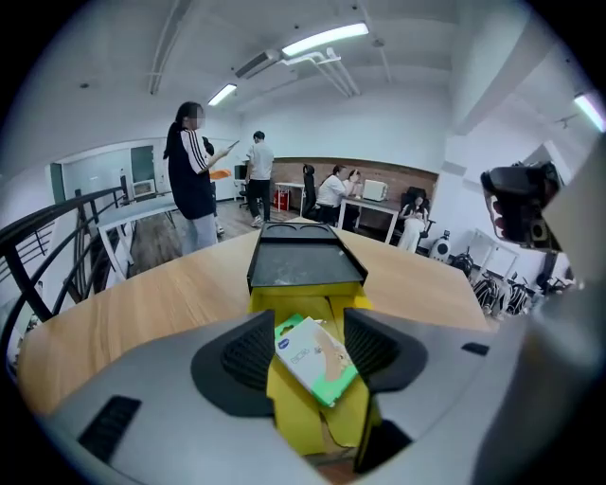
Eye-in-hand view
Under 80 cm from the camera, the point at (x=382, y=196)?
(1) Yes
(2) No
Answer:
2
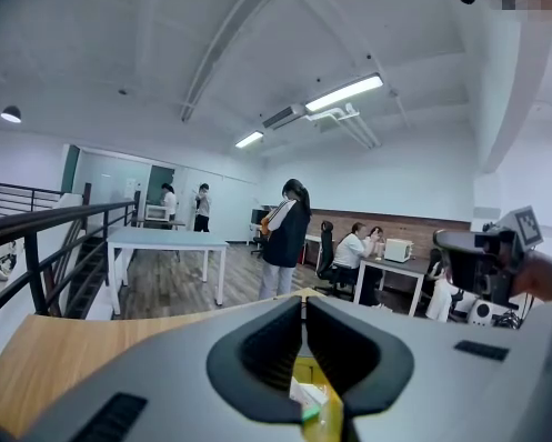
Under 70 cm from the camera, the point at (x=291, y=186)?
(1) Yes
(2) No
Answer:
2
